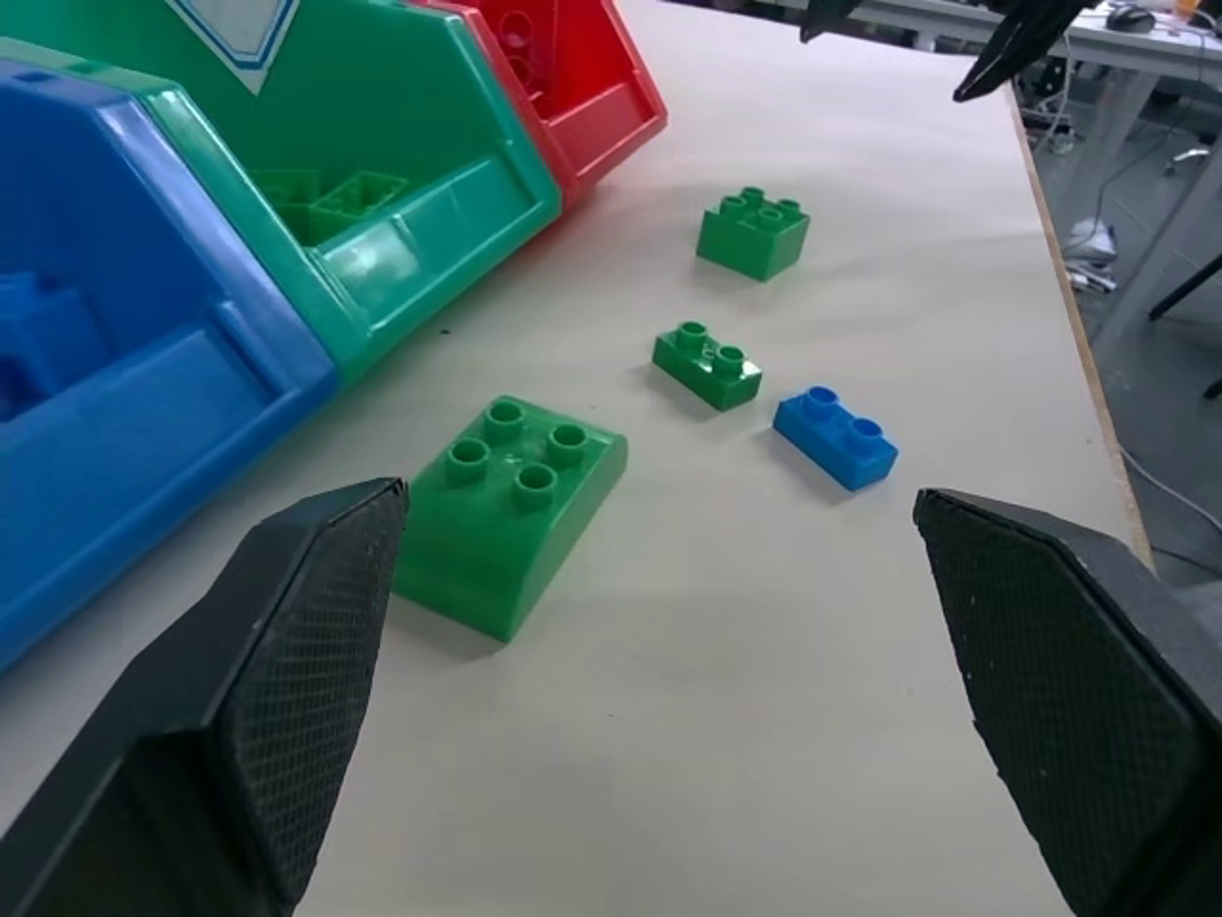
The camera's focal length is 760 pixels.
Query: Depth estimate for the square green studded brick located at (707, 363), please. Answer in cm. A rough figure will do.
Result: 22 cm.
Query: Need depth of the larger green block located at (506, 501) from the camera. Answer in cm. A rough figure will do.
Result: 15 cm.
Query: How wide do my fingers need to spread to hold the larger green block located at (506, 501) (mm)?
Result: 34 mm.
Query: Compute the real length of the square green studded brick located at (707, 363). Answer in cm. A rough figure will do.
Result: 3 cm.
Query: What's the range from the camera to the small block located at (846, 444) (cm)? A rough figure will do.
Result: 20 cm.
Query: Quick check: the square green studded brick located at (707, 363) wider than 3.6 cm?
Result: No.
